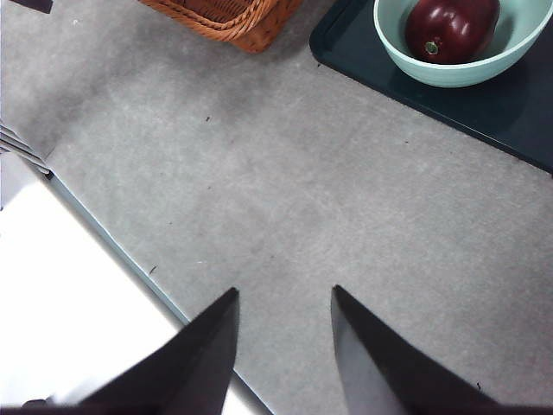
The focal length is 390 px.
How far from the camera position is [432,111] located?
12.15 inches

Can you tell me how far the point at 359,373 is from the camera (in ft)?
0.301

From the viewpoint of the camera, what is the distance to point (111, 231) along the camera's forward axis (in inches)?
15.42

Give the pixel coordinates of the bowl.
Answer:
[449,73]

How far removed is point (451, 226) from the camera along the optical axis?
0.283m

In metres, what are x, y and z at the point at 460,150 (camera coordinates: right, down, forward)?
(0.135, -0.043, 0.299)

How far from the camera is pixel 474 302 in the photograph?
262mm

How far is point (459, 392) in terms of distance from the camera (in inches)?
2.71

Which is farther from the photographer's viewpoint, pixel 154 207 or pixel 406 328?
pixel 154 207

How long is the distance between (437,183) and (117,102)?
36.1 cm

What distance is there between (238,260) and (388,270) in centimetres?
12.4

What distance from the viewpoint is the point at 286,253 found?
1.046ft

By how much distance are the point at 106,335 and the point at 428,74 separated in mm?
342

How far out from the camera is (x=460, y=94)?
311 mm

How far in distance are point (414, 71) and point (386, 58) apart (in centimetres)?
7.3

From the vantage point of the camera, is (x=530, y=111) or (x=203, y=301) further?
(x=203, y=301)

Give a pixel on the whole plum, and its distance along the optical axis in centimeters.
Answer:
[451,28], 27.9 centimeters

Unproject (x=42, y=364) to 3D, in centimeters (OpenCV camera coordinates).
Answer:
(-22.4, 14.8, 36.4)
